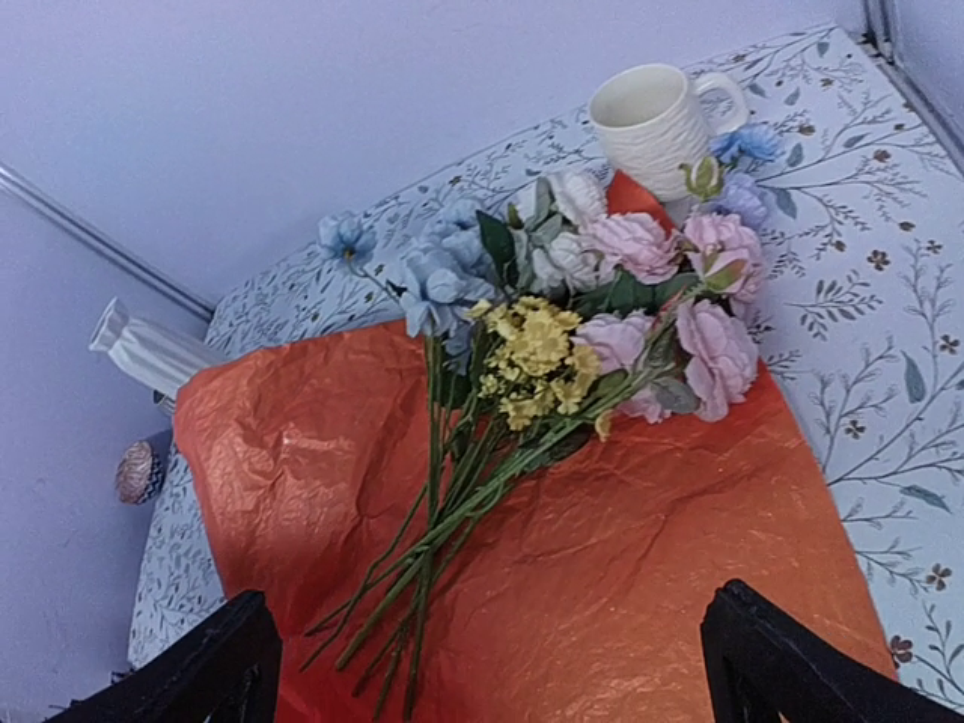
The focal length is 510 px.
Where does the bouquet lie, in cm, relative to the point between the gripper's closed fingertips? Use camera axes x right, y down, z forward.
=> 4.9, -8.0, 22.9
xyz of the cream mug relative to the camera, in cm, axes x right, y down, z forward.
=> 14.2, -22.3, 38.4
